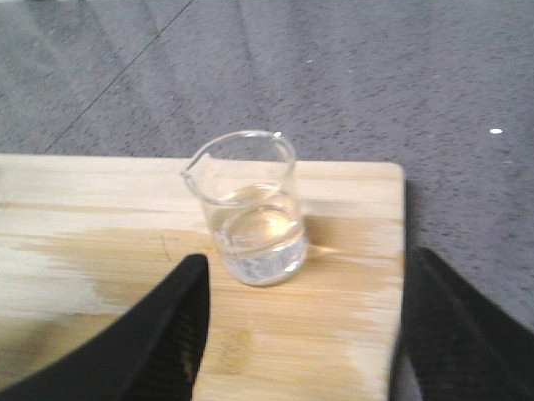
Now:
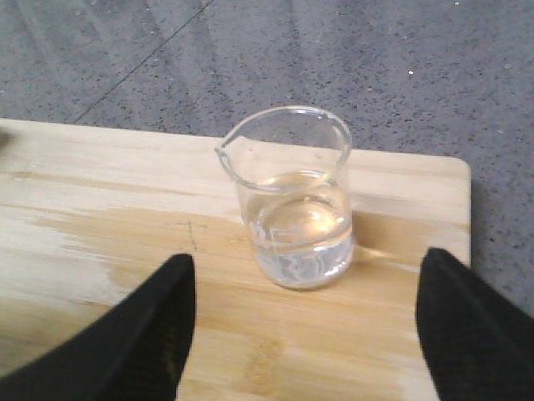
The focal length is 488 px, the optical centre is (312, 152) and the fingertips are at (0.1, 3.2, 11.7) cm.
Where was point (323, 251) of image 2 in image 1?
[280, 251]
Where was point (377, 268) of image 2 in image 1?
[327, 262]
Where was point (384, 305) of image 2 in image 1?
[334, 292]
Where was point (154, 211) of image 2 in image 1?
[129, 229]
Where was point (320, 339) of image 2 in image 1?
[281, 325]
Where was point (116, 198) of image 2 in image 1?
[93, 220]
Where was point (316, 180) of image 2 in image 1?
[270, 192]
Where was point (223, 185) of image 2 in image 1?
[189, 201]
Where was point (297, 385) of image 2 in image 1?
[264, 363]
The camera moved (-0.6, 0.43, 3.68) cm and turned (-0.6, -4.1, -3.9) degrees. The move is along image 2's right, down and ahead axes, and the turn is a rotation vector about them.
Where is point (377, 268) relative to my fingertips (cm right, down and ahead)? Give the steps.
Same point in image 1: (327, 262)
Lens distortion: small
Corrected for the turn = (327, 262) rotated by (0.6, 4.1, 3.9) degrees = (355, 259)
Parallax in x = 355 - 377 = -22 px
Pixels from centre = 355 - 312 = 43 px
Depth = (focal length * move right - pixels from centre * move ahead) / parallax = (488 * (-0.6) - 43 * 3.68) / (-22) = (-292.8 - 158.24) / (-22) = -451.04 / (-22) = 20.5 cm
Right of the camera = (x - centre x) * depth / focal length = (377 - 312) * 20.5 / 488 = 2.7 cm
Down from the camera = (y - centre y) * depth / focal length = (268 - 152) * 20.5 / 488 = 4.9 cm
From the fingertips = (right, down, depth) - fingertips = (2.7, 4.9, 20.5) - (0.1, 3.2, 11.7) = (2.6, 1.7, 8.8) cm
Between the fingers? no
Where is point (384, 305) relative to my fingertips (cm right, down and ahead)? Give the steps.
Same point in image 1: (334, 292)
Lens distortion: small
Corrected for the turn = (334, 292) rotated by (0.6, 4.1, 3.9) degrees = (360, 290)
Parallax in x = 360 - 384 = -24 px
Pixels from centre = 360 - 312 = 48 px
Depth = (focal length * move right - pixels from centre * move ahead) / parallax = (488 * (-0.6) - 48 * 3.68) / (-24) = (-292.8 - 176.64) / (-24) = -469.44 / (-24) = 19.6 cm
Right of the camera = (x - centre x) * depth / focal length = (384 - 312) * 19.6 / 488 = 2.9 cm
Down from the camera = (y - centre y) * depth / focal length = (305 - 152) * 19.6 / 488 = 6.1 cm
From the fingertips = (right, down, depth) - fingertips = (2.9, 6.1, 19.6) - (0.1, 3.2, 11.7) = (2.8, 2.9, 7.9) cm
Between the fingers? no
